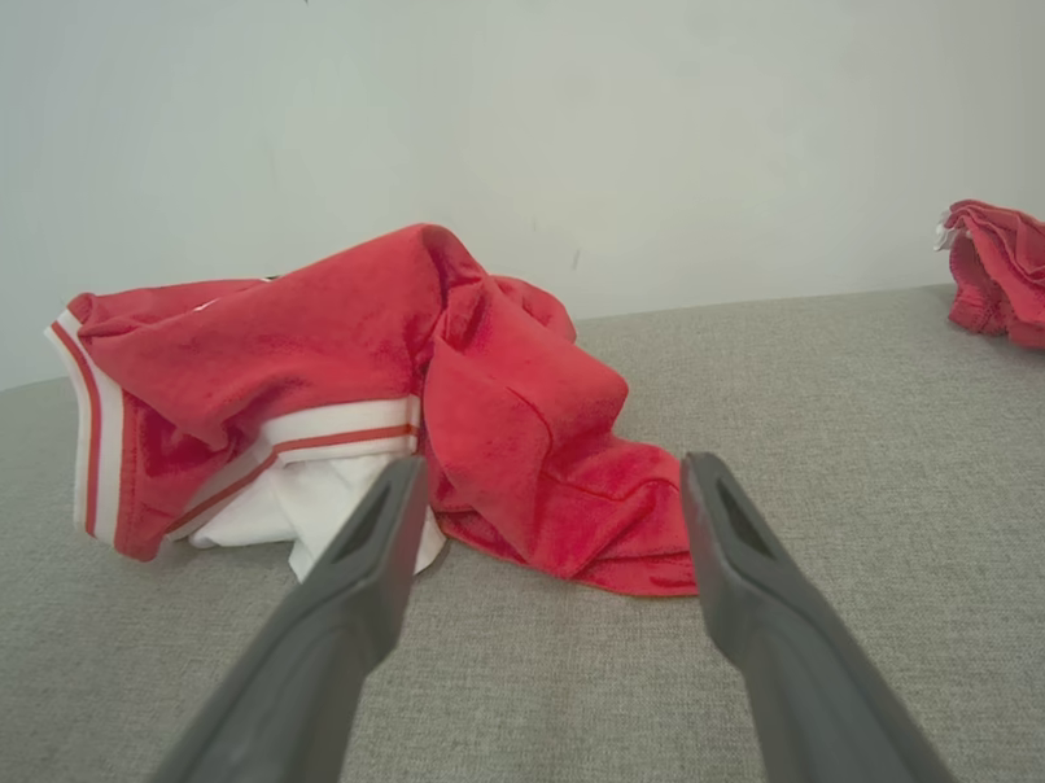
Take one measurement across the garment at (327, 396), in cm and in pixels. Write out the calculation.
Physical span ≈ 21.9 cm
Opposite edges: (73, 380), (616, 415)
Span in the image = sqrt((616 - 73)^2 + (415 - 380)^2) = 544 px
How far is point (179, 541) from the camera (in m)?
0.28
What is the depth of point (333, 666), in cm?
7.3
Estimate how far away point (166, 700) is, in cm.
21.4
